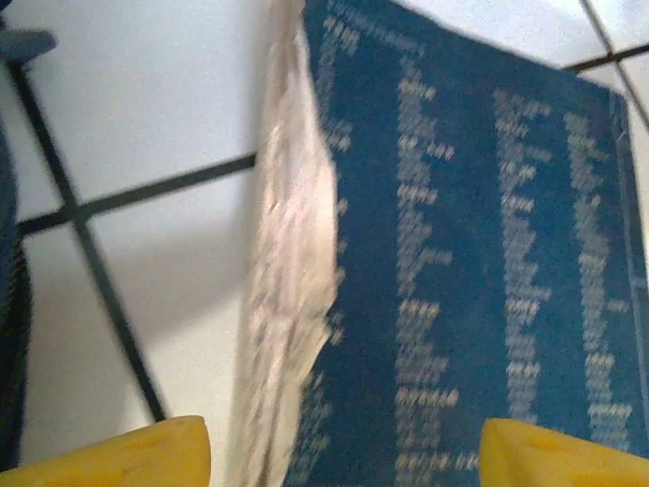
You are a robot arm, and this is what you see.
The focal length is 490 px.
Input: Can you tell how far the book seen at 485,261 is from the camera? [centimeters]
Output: Its depth is about 13.2cm.
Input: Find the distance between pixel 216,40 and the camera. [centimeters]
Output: 13.2cm from the camera.
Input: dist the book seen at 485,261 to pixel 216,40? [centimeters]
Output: About 9.3cm apart.
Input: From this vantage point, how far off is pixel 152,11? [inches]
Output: It's roughly 5.0in from the lens.
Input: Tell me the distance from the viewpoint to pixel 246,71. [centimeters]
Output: Depth: 13.2cm.
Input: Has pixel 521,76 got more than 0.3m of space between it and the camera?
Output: No.
